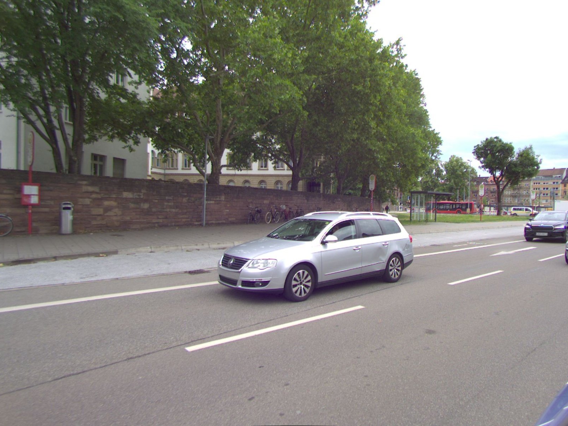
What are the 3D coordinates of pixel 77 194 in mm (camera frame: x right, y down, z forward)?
(-8140, -696, 14178)

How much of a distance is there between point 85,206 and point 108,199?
36.4 inches

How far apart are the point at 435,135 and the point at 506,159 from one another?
15.2m

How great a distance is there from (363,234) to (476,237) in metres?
16.0

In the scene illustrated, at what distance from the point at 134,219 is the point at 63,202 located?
10.6 feet

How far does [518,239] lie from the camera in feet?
61.4

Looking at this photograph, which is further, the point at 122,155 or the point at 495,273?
the point at 122,155

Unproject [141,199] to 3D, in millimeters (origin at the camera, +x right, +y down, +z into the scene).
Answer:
(-6454, -602, 16252)

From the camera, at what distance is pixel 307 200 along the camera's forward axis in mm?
27565

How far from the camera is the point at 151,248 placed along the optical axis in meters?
11.4

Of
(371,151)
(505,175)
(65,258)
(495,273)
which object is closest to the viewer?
(495,273)

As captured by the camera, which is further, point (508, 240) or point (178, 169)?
point (178, 169)

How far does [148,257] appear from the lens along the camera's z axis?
10.4 m

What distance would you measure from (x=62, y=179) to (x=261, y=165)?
5180 cm

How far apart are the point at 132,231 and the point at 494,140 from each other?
49.2 meters

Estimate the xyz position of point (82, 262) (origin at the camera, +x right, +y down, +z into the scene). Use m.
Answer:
(-5.27, 1.23, 9.42)

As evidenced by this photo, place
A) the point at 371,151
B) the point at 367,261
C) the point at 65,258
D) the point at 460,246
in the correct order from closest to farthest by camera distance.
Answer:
the point at 367,261, the point at 65,258, the point at 460,246, the point at 371,151

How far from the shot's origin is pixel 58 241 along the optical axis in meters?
11.7

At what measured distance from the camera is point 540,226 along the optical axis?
58.2 feet

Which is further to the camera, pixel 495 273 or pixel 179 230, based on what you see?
pixel 179 230

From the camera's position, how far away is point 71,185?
46.1 ft

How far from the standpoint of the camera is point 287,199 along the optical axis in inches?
992

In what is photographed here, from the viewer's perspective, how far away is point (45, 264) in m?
8.96
